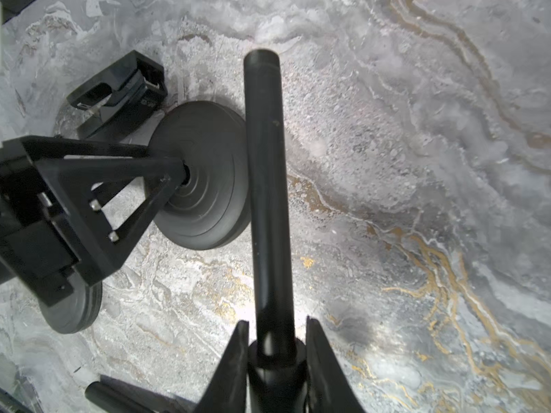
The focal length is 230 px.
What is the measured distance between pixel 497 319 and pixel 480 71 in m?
0.125

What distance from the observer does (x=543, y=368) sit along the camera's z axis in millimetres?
115

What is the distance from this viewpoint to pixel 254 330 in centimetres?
18.6

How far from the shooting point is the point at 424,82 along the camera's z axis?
0.434 ft

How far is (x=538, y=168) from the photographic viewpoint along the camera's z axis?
113mm

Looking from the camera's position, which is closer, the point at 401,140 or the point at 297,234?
the point at 401,140

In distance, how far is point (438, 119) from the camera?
0.427ft

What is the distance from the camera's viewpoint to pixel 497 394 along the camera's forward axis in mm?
123

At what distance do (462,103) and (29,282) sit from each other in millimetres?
260

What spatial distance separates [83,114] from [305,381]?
34.6cm

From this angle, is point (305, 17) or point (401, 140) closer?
point (401, 140)

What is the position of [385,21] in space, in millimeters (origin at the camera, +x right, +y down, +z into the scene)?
(69, -107, 140)

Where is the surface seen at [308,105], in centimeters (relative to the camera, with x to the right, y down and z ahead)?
(2.3, -6.7, 16.2)

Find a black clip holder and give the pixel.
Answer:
(117, 92)

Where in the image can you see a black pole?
(265, 179)

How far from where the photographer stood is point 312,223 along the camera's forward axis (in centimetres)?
16.3

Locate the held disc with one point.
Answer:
[210,200]

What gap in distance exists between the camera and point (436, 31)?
0.129 m

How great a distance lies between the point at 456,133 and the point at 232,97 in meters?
0.156

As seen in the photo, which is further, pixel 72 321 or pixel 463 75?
pixel 72 321
